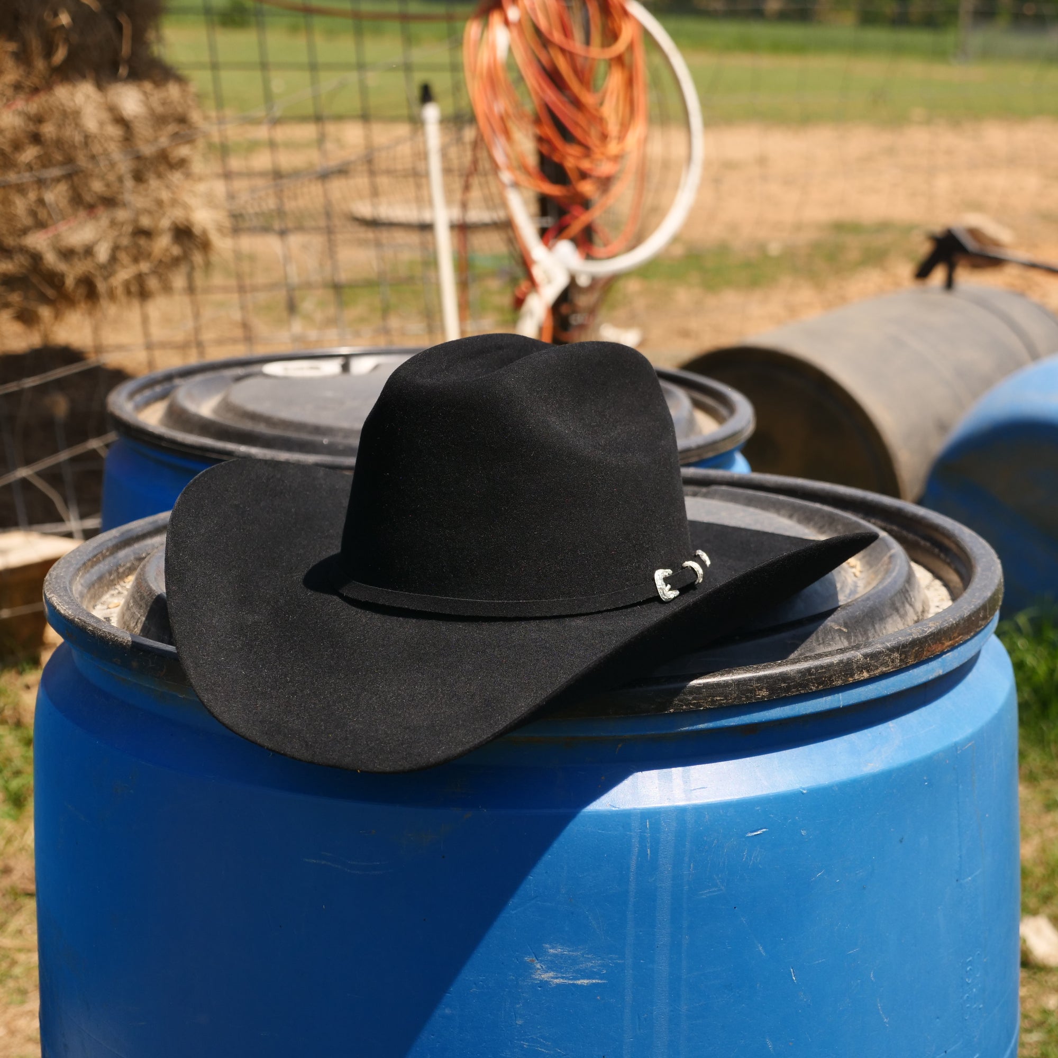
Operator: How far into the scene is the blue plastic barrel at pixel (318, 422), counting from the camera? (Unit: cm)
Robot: ~155.4 cm
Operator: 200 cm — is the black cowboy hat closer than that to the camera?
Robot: Yep
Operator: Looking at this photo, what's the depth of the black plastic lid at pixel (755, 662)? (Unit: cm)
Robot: ~111.2 cm
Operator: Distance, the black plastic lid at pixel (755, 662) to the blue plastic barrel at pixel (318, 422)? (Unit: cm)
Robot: ~56.1 cm
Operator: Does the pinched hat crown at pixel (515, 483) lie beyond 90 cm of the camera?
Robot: Yep
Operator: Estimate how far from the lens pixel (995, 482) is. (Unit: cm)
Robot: ~229.2 cm
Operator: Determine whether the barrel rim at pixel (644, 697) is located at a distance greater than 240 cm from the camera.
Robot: Nope
